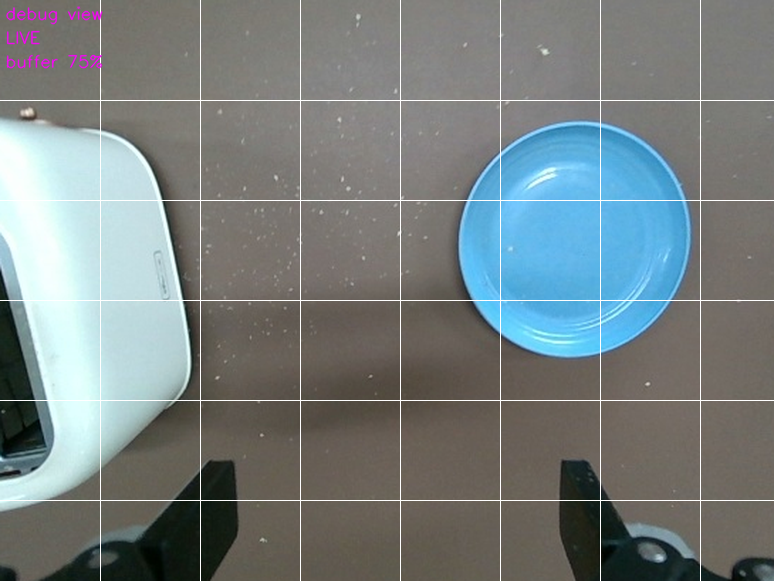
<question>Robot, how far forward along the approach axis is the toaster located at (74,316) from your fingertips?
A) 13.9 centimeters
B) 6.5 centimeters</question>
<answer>A) 13.9 centimeters</answer>
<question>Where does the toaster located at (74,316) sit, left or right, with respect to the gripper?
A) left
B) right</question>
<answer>A) left</answer>
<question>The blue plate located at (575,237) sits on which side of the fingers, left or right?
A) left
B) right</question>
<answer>B) right</answer>
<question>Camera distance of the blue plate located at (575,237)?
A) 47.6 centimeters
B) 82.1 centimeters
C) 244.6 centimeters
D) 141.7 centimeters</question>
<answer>A) 47.6 centimeters</answer>
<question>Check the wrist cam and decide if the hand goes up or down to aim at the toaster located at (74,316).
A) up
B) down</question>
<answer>A) up</answer>
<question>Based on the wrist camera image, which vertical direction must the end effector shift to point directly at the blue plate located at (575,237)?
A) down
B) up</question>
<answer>B) up</answer>
